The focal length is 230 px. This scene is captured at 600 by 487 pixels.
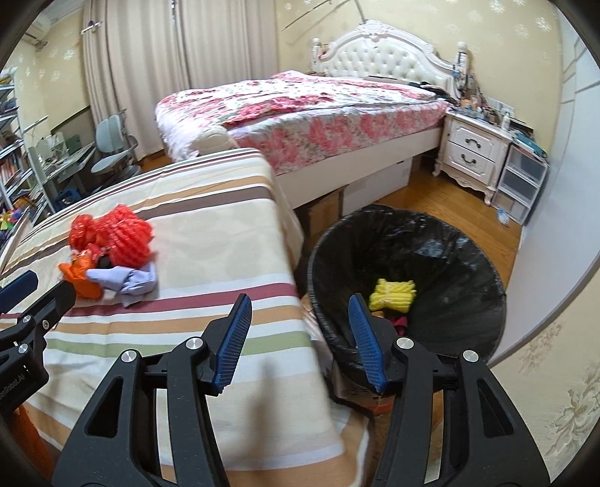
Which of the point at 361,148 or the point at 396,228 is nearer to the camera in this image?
the point at 396,228

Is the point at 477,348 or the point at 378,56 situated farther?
the point at 378,56

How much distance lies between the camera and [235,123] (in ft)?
1.973

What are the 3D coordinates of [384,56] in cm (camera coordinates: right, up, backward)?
(80.5, 179.2, -157.9)

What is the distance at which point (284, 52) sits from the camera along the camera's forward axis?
8.015 feet

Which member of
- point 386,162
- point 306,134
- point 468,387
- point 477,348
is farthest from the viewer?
point 386,162

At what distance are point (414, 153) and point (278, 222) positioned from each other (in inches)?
54.95

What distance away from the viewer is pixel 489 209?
1.247 meters

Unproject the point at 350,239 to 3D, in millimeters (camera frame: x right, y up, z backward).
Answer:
(72, 4, -334)

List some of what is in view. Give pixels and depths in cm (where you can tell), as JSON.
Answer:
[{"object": "orange wrapper", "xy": [76, 275]}, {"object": "black-lined bin", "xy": [408, 277], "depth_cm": 34.7}]

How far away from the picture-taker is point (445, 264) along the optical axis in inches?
12.02

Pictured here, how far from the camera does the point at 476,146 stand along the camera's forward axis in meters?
1.154

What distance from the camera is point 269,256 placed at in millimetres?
193

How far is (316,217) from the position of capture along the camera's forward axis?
1066mm

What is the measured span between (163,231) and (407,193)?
148.7 cm

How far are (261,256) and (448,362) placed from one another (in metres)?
0.159

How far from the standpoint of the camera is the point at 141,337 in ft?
0.433

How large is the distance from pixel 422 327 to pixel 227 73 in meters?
3.141
